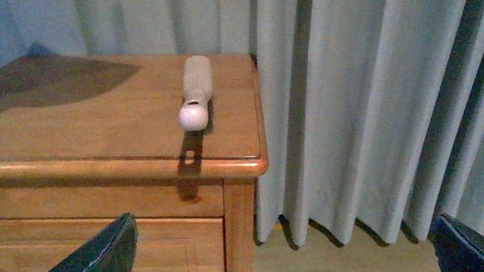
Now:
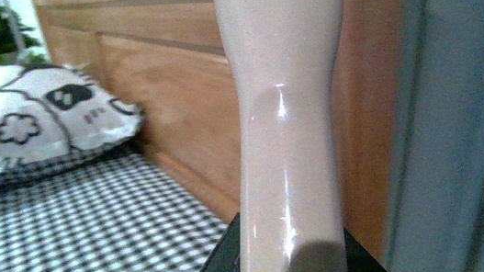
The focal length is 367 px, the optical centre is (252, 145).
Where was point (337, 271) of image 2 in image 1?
on the gripper
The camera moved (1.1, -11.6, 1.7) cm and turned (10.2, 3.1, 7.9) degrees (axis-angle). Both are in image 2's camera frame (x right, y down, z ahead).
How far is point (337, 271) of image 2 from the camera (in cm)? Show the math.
In image 1: it moves with the camera, so can't triangulate
Estimated depth ≈ 7.3 cm
